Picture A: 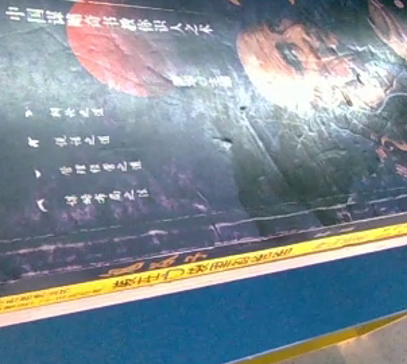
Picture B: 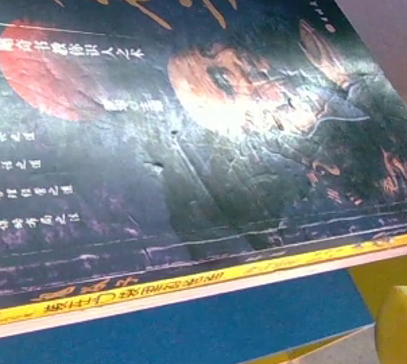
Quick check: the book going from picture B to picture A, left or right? right
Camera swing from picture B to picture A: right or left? left
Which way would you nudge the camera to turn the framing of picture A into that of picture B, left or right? right
